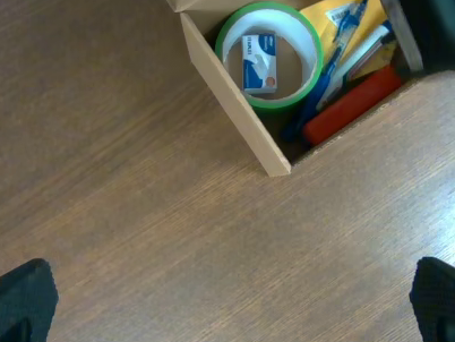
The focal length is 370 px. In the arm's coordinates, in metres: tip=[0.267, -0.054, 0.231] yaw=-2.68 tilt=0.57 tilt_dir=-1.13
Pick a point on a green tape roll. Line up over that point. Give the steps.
Green tape roll: at (266, 16)
Where the gripper would land: (233, 213)
Gap right in the picture ≈ 0.026 m
Gap up in the picture ≈ 0.169 m
Picture right, in the arm's axes = (cos(yaw), sin(yaw)) = (cos(-2.68), sin(-2.68)) = (-0.895, -0.445)
Picture up, in the arm's axes = (-sin(yaw), cos(yaw)) = (0.445, -0.895)
Move = gap right · picture right + gap up · picture up = 0.026 · (-0.895, -0.445) + 0.169 · (0.445, -0.895) = (0.052, -0.163) m
Target = tip + move = (0.267, -0.054) + (0.052, -0.163) = (0.319, -0.217) m
Distance to move = √(0.052² + (-0.163)²) = 0.171 m
Lined up to begin with (within 0.02 m)? 0.171 ≥ 0.02, so no
